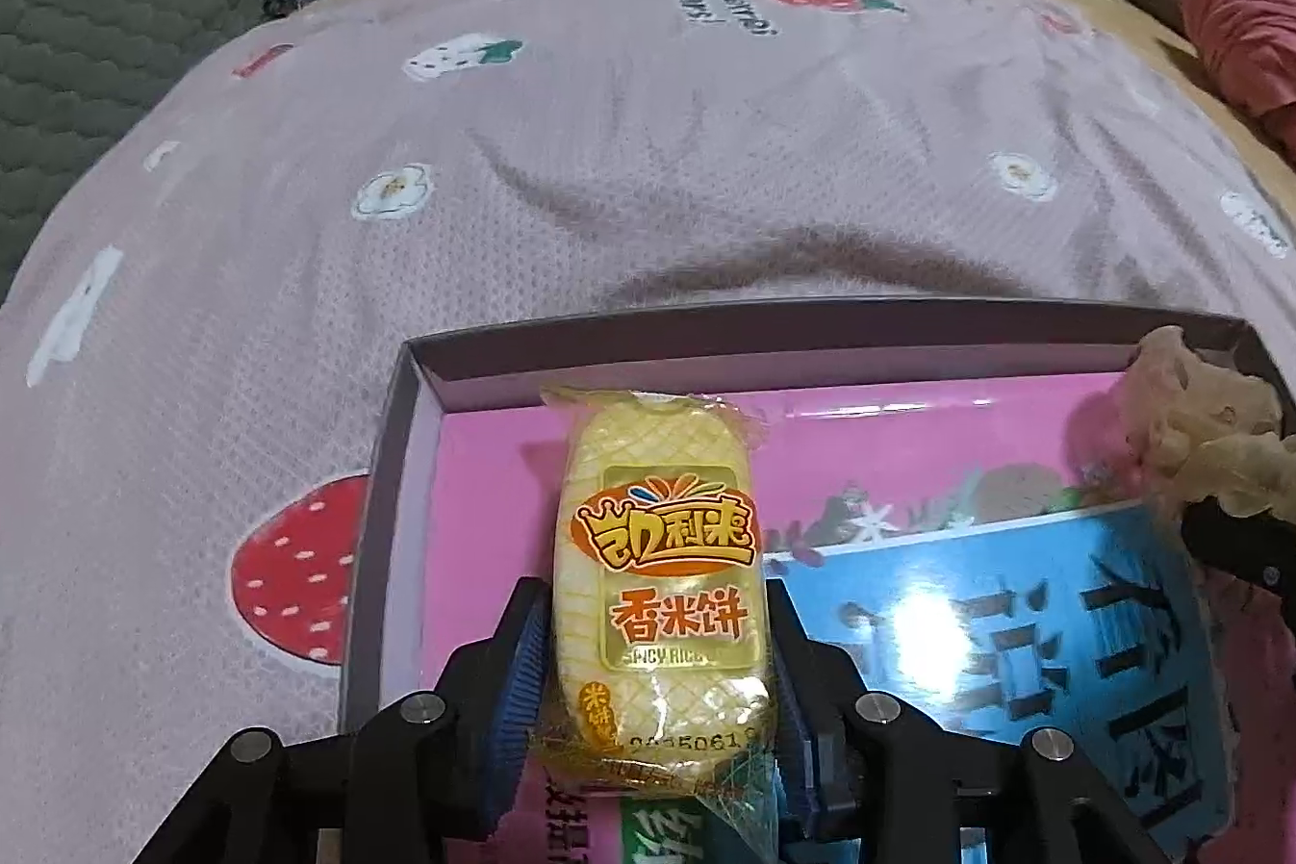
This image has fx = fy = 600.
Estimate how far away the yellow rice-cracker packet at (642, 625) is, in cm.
10.6
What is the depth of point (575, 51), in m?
0.275
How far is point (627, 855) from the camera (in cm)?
10.7
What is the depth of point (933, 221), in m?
0.190
